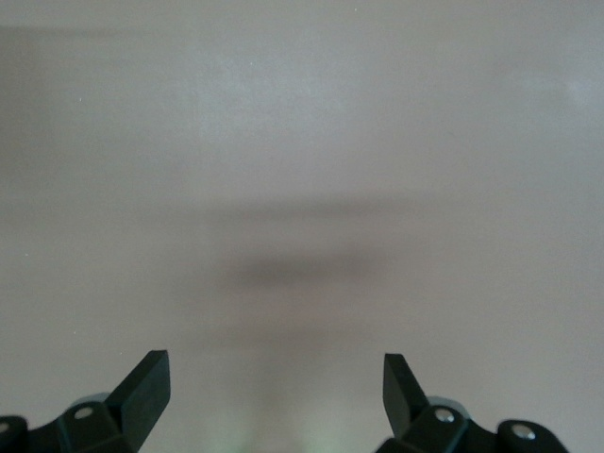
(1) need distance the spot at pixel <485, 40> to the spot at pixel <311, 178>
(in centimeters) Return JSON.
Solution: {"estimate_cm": 31.7}
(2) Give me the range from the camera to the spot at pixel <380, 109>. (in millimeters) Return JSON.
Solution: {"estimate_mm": 531}
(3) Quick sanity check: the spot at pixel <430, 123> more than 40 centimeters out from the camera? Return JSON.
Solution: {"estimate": true}
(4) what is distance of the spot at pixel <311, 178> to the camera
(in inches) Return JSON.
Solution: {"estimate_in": 21.6}
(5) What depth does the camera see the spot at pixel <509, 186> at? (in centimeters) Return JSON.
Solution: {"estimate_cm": 56.8}
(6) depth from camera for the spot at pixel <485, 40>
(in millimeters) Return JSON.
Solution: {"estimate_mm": 517}
